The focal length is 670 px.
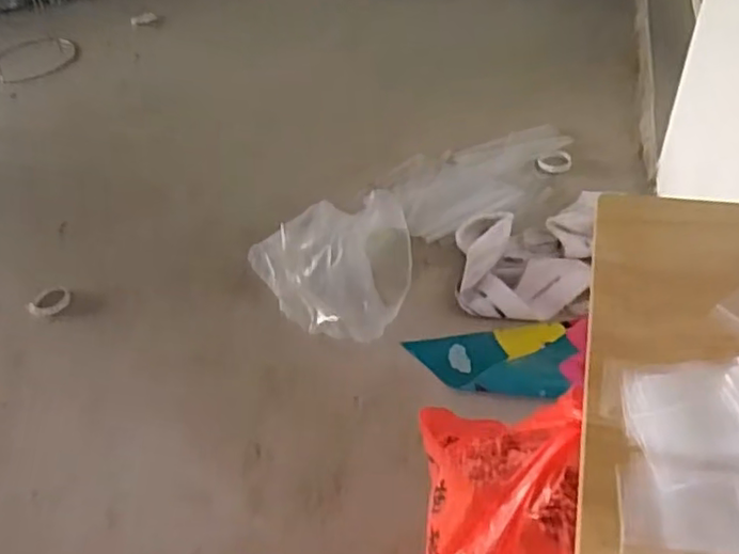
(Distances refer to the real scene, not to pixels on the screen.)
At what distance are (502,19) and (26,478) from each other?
7.761 feet

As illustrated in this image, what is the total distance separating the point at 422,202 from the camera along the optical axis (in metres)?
1.740

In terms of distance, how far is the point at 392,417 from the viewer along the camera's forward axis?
1252 millimetres

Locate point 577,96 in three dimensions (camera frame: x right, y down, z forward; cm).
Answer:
(66.7, -58.1, 216.7)

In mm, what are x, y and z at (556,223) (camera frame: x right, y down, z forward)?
(428, -123, 1544)

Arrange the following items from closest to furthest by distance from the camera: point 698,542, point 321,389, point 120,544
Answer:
point 698,542
point 120,544
point 321,389

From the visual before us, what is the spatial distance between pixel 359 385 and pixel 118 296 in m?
0.570

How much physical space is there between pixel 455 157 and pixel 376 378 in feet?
2.682

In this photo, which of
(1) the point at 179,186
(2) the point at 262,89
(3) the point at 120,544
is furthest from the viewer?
(2) the point at 262,89

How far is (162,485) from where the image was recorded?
115.9 cm

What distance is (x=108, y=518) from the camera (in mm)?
1141

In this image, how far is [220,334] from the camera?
4.482 feet

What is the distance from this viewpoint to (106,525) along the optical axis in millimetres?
1131

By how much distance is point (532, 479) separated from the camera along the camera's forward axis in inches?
30.24

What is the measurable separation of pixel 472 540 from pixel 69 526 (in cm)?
72.5

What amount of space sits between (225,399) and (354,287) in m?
0.330

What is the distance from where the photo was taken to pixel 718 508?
21.64 inches

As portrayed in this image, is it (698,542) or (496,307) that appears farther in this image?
(496,307)

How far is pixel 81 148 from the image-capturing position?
6.910ft

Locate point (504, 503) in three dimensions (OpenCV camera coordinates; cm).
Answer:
(15.7, 26.5, 79.2)

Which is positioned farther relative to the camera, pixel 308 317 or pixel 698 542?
pixel 308 317

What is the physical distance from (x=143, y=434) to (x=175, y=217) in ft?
3.238

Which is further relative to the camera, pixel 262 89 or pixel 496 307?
pixel 262 89
